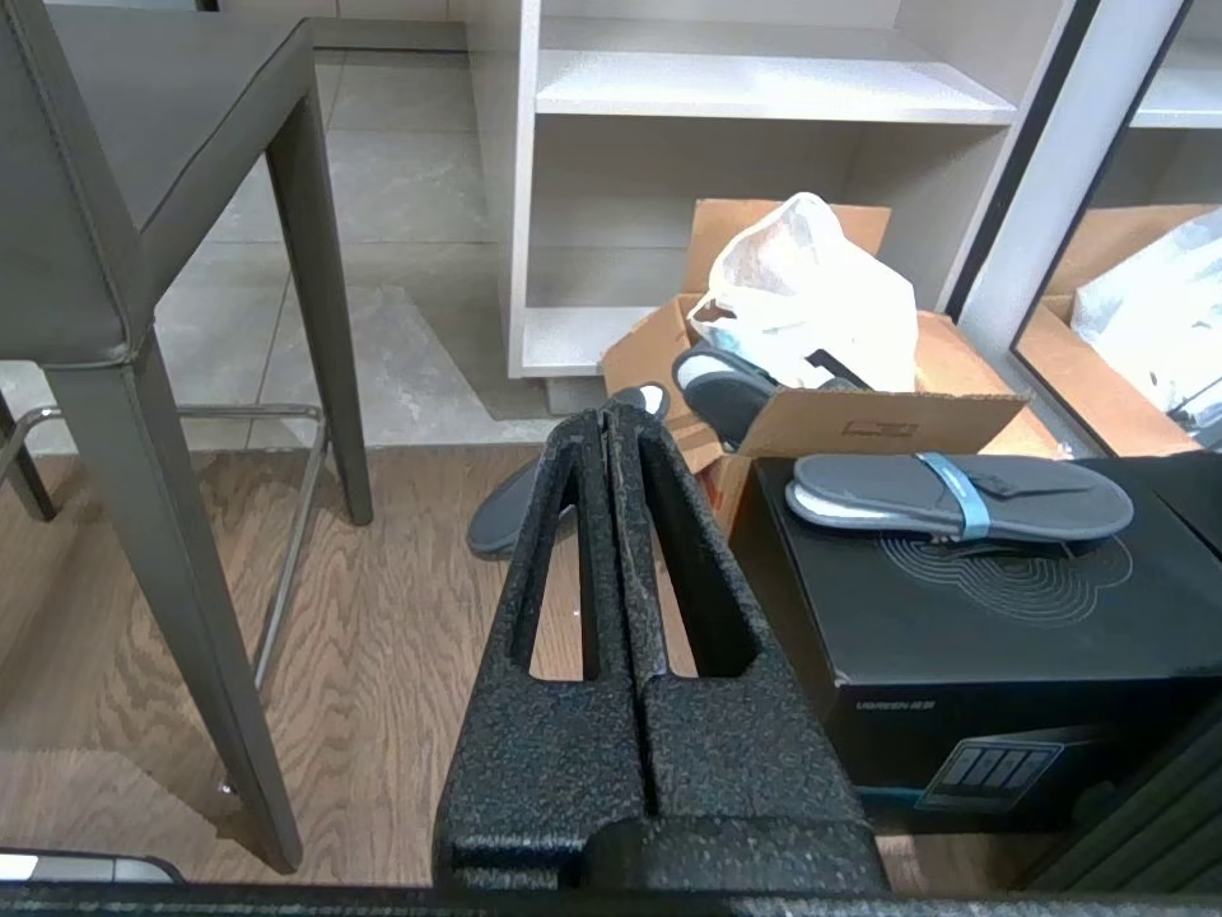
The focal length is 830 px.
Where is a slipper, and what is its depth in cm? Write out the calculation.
Location: (965, 498)
Endpoints: (787, 492), (1130, 502)
Apparent size = √((1130 - 787)² + (502 - 492)²) = 343 px
Physical size ≈ 28.6 cm
Depth = focal length × physical size / apparent size = 830 × 28.6 / 343 = 69.2 cm
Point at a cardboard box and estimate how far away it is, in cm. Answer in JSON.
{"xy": [1134, 431], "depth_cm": 85.4}
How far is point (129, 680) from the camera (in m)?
0.826
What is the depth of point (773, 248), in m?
0.903
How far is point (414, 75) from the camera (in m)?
2.226
